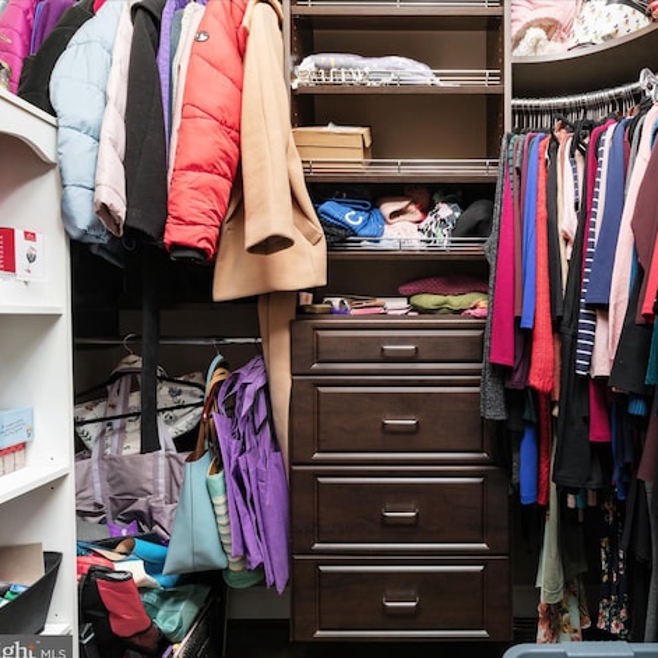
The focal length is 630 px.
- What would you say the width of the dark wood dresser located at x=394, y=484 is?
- Roughly 0.62 m.
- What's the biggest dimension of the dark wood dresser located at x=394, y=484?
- Roughly 0.93 m.
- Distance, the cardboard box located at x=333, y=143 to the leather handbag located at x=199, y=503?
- Roughly 1.13 m.
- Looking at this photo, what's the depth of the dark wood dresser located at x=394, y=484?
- Roughly 1.83 m.
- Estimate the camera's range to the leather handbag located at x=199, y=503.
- Roughly 1.77 m.
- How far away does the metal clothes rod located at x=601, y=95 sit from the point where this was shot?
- Roughly 1.98 m.
